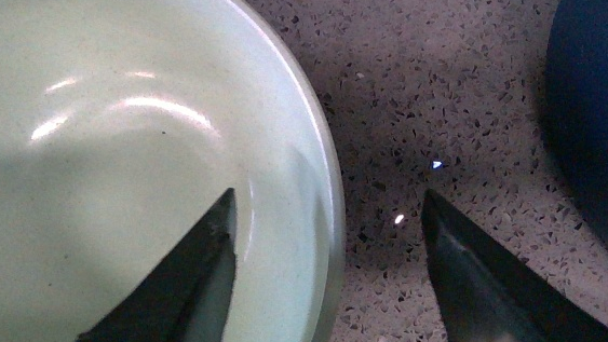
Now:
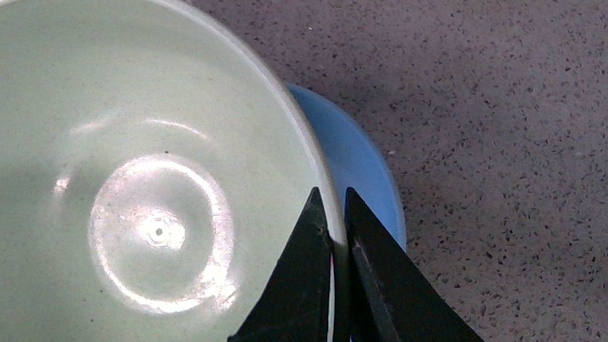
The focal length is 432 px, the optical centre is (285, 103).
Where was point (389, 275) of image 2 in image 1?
on the gripper
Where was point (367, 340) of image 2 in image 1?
on the gripper
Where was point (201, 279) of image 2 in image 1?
out of view
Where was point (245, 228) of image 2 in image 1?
moved
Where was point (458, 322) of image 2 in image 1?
on the gripper
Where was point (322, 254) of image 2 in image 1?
on the gripper
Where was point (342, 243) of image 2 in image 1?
on the gripper
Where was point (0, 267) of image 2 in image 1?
out of view
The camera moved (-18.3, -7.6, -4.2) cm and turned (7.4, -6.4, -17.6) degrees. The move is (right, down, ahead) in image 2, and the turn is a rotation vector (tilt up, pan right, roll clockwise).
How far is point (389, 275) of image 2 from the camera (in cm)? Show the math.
Match in image 1: it moves with the camera, so can't triangulate
Depth ≈ 7.2 cm
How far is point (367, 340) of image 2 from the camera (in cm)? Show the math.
Match in image 1: it moves with the camera, so can't triangulate
Depth ≈ 7.3 cm
